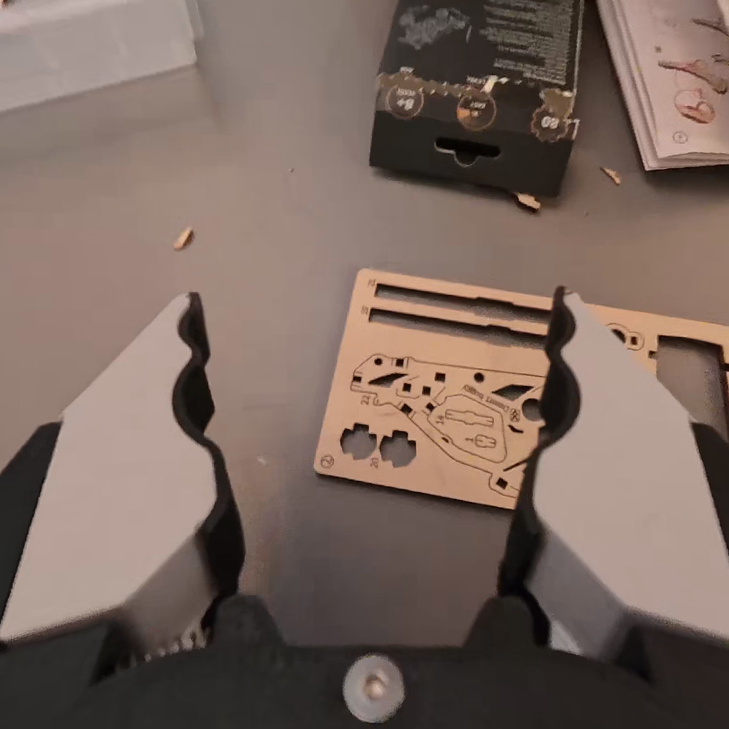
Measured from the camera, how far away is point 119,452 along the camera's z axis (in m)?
0.082

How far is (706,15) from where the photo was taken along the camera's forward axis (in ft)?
0.841

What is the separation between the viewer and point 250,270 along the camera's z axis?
22.7 centimetres

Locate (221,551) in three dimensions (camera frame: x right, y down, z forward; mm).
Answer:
(-20, 26, 74)

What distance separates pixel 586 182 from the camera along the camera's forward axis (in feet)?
0.791

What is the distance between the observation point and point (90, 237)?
233mm

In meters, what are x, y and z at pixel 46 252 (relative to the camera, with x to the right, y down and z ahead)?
(-0.145, -0.052, 0.231)

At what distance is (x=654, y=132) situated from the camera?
0.757 ft

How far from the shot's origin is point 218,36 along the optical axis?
0.914 ft

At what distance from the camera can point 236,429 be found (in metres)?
0.202

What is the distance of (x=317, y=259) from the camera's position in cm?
22.8

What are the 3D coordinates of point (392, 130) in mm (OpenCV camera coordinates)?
(13, -111, 231)
